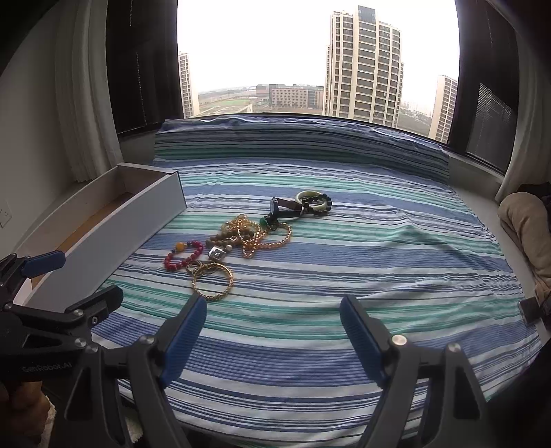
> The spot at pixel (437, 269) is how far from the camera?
~0.323 m
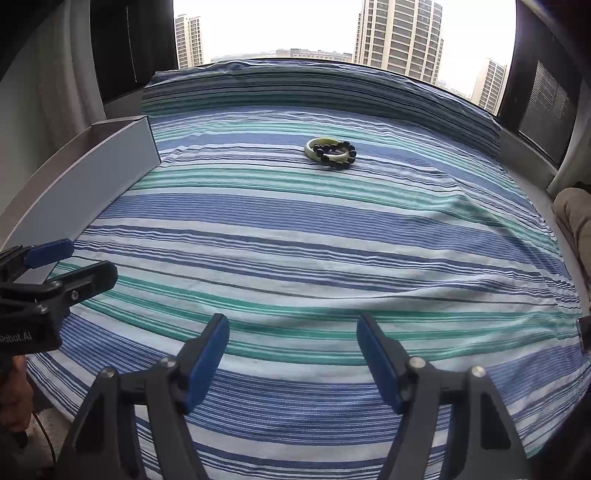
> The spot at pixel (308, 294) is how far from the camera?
~0.198 m
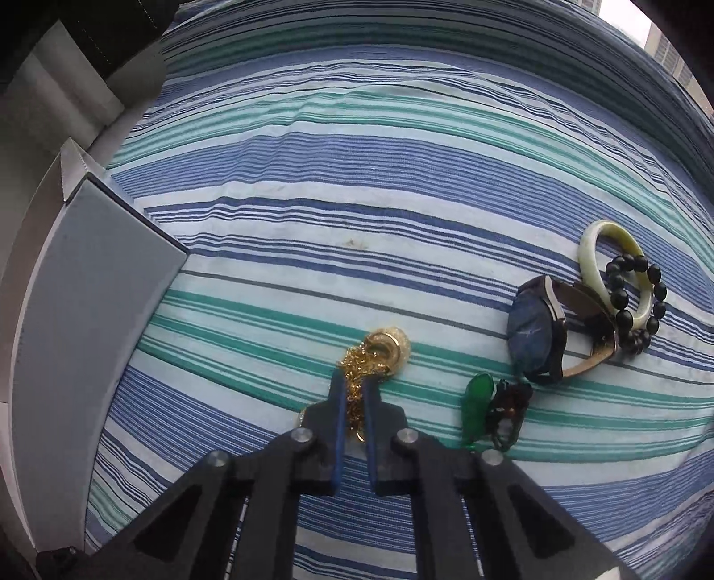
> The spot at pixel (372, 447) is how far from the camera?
~0.077 m
